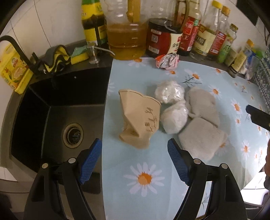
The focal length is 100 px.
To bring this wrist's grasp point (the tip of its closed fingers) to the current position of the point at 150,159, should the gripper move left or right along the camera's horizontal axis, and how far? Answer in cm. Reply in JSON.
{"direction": "right", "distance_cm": 2.5}

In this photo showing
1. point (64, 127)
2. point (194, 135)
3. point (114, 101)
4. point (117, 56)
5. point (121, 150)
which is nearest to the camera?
point (194, 135)

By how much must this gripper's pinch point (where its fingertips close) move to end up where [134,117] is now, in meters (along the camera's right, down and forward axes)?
(-0.001, -0.029, 0.009)

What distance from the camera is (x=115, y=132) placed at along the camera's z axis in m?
0.19

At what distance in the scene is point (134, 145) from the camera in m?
0.13

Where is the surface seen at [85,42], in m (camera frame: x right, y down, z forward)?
(-0.181, -0.259, 0.284)

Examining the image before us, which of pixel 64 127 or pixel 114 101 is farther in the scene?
pixel 64 127

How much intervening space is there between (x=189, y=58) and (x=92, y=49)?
1.021 ft

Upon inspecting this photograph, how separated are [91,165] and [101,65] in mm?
268

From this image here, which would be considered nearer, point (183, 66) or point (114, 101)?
point (114, 101)

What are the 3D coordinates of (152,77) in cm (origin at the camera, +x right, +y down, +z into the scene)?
(4.1, -8.9, 24.5)

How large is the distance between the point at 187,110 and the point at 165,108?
54 mm

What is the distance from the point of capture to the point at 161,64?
0.786ft

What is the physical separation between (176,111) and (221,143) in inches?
4.53

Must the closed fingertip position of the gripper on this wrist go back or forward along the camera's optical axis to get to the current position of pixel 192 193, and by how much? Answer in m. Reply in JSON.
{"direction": "back", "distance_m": 0.089}

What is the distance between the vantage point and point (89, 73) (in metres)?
0.28

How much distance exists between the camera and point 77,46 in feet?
0.92

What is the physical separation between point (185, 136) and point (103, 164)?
0.492 feet

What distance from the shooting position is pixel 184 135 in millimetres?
163

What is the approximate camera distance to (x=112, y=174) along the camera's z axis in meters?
0.15

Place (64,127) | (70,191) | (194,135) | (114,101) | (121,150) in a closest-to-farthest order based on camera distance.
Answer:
(70,191), (194,135), (121,150), (114,101), (64,127)

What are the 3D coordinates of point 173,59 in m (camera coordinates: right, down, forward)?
(0.094, -0.135, 0.226)

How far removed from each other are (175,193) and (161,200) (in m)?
0.03

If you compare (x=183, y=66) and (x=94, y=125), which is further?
(x=94, y=125)

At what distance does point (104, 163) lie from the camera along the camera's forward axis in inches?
6.33

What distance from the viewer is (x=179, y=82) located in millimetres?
241

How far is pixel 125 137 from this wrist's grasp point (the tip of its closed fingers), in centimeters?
1.4
